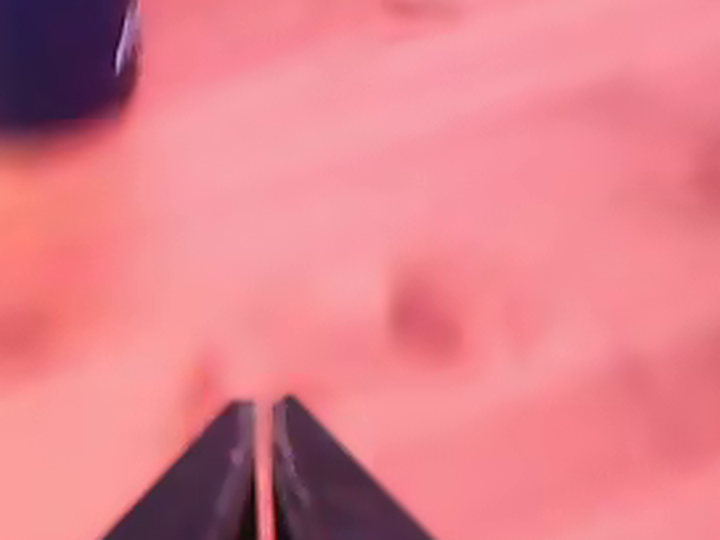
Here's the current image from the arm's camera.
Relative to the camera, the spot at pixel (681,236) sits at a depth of 389 millimeters.
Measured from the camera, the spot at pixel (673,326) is 366 millimeters away.
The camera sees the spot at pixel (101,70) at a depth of 355 millimeters.
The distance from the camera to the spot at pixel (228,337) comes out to 341 millimeters.
